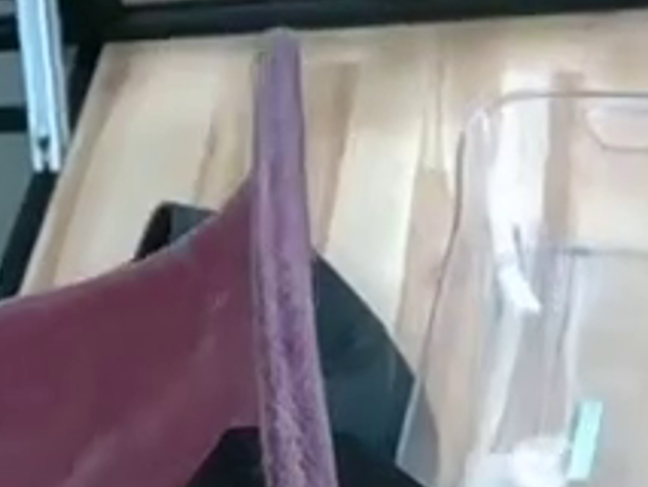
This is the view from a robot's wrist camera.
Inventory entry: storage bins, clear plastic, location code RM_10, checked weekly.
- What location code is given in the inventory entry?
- The location code is RM_10.
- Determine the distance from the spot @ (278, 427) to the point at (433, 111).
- Estimated: 52.5 centimetres.
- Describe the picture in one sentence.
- A maroon item with a purplish edge is held up close to the camera near dark gripper parts, with a clear plastic container on a light wooden surface to the right.
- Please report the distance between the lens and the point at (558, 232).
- The depth is 54.1 centimetres.
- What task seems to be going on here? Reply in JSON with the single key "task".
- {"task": "handling a maroon item with a gripper"}
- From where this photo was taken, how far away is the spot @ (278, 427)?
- The depth is 9.4 centimetres.
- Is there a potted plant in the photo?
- No, there is no potted plant in view.
